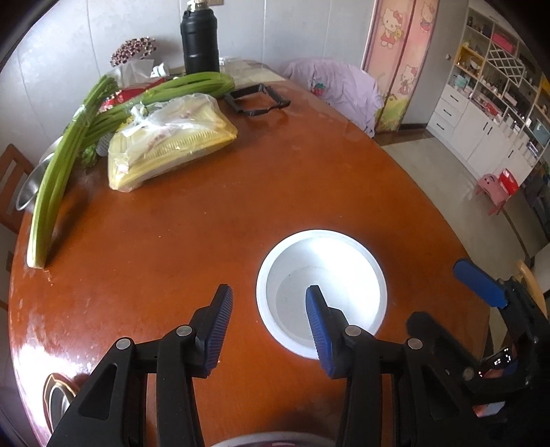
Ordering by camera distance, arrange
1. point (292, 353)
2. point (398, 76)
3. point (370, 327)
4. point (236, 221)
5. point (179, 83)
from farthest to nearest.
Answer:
point (398, 76)
point (179, 83)
point (236, 221)
point (292, 353)
point (370, 327)

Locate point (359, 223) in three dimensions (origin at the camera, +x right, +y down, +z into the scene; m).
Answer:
(0.116, -0.016, 0.261)

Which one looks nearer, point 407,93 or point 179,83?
point 179,83

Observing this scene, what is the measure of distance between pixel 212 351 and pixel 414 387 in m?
0.08

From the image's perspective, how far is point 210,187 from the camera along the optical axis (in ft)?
0.93

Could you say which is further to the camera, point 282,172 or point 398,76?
point 398,76

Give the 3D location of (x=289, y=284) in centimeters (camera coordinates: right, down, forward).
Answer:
(1.8, 4.9, 20.7)

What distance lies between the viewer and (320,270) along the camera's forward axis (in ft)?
0.70

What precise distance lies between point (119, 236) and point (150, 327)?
13.6 cm

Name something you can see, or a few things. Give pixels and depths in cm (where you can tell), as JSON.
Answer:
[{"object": "glossy wooden table", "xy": [213, 220], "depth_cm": 25.5}, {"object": "bowl", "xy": [321, 292]}]

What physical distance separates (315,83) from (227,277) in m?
1.16

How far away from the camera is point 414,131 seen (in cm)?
201.4

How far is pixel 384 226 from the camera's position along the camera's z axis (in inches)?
10.27

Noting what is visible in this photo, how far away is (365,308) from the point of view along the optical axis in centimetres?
17.0

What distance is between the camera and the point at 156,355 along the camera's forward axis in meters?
0.07

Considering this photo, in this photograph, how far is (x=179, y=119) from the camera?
0.28 metres

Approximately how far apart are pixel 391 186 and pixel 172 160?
1.122 ft

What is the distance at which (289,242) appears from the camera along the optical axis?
0.591 feet
